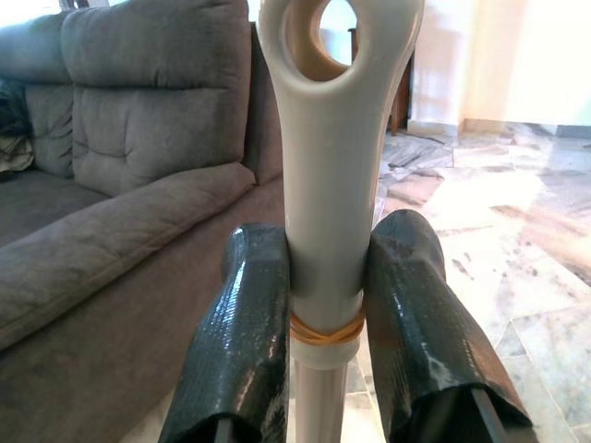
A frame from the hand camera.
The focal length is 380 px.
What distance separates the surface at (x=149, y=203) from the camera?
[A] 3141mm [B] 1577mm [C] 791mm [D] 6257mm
[C]
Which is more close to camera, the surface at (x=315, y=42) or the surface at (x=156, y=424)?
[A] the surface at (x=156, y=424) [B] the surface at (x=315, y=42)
[B]
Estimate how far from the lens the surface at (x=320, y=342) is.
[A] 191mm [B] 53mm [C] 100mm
[C]
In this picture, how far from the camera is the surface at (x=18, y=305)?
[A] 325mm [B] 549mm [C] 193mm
[B]
